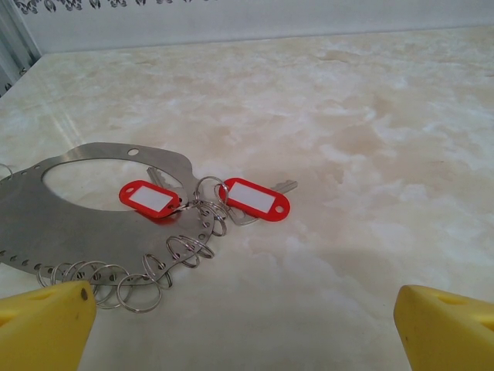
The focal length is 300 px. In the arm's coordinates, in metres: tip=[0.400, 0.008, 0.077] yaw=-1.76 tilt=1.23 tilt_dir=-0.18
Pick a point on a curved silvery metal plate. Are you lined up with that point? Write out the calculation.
Curved silvery metal plate: at (47, 231)
Where the gripper would land if lowered vertically: (248, 359)
Error right in the picture ≈ -0.130 m
Error up in the picture ≈ 0.075 m
Picture right, in the arm's axes = (cos(yaw), sin(yaw)) = (cos(-1.76), sin(-1.76)) = (-0.188, -0.982)
Picture up, in the arm's axes = (-sin(yaw), cos(yaw)) = (0.982, -0.188)
Move = error right * picture right + error up * picture up = -0.130 * (-0.188, -0.982) + 0.075 * (0.982, -0.188) = (0.098, 0.114) m
Goal = tip + move = (0.400, 0.008) + (0.098, 0.114) = (0.498, 0.122) m
Distance to move = sqrt(0.098^2 + 0.114^2) = 0.150 m
Lined up (within 0.02 m)? 0.150 >= 0.02, so no
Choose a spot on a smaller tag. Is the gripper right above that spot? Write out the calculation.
Smaller tag: at (151, 200)
Where the gripper would land if lowered vertically: (248, 359)
Error right in the picture ≈ -0.064 m
Error up in the picture ≈ 0.095 m
Picture right, in the arm's axes = (cos(yaw), sin(yaw)) = (cos(-1.76), sin(-1.76)) = (-0.188, -0.982)
Picture up, in the arm's axes = (-sin(yaw), cos(yaw)) = (0.982, -0.188)
Move = error right * picture right + error up * picture up = -0.064 * (-0.188, -0.982) + 0.095 * (0.982, -0.188) = (0.105, 0.045) m
Goal = tip + move = (0.400, 0.008) + (0.105, 0.045) = (0.505, 0.053) m
Distance to move = sqrt(0.105^2 + 0.045^2) = 0.114 m
Lined up (within 0.02 m)? 0.114 >= 0.02, so no
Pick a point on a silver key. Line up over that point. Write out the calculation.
Silver key: at (158, 181)
Where the gripper would land if lowered vertically: (248, 359)
Error right in the picture ≈ -0.064 m
Error up in the picture ≈ 0.116 m
Picture right, in the arm's axes = (cos(yaw), sin(yaw)) = (cos(-1.76), sin(-1.76)) = (-0.188, -0.982)
Picture up, in the arm's axes = (-sin(yaw), cos(yaw)) = (0.982, -0.188)
Move = error right * picture right + error up * picture up = -0.064 * (-0.188, -0.982) + 0.116 * (0.982, -0.188) = (0.126, 0.041) m
Goal = tip + move = (0.400, 0.008) + (0.126, 0.041) = (0.526, 0.049) m
Distance to move = sqrt(0.126^2 + 0.041^2) = 0.133 m
Lined up already (within 0.02 m)? 0.133 >= 0.02, so no
